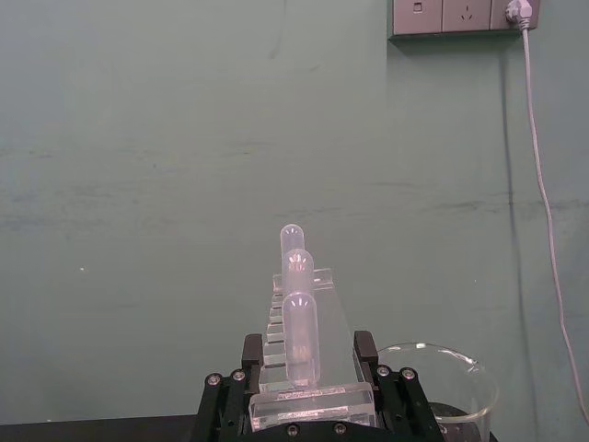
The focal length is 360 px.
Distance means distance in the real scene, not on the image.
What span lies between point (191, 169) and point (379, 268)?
16.70 inches

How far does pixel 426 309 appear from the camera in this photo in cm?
77.3

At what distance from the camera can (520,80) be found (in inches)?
26.27

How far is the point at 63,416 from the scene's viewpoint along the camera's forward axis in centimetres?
81.8

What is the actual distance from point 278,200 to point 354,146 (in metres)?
0.18

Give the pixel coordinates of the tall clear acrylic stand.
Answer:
[336,354]

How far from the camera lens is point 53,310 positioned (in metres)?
0.76

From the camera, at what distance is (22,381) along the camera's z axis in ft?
2.60

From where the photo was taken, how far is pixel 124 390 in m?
0.81

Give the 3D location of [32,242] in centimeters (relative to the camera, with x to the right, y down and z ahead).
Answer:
(-52.6, 4.1, 72.5)

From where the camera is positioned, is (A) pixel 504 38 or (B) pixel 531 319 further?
(B) pixel 531 319

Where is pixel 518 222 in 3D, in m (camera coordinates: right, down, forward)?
(0.451, 0.001, 0.719)

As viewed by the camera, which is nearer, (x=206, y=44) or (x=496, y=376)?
(x=206, y=44)

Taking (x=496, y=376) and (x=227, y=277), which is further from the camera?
(x=496, y=376)

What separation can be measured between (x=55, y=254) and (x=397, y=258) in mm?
696

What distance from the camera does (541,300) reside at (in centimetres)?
76.9

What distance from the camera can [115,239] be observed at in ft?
2.39

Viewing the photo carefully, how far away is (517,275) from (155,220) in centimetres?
75.3
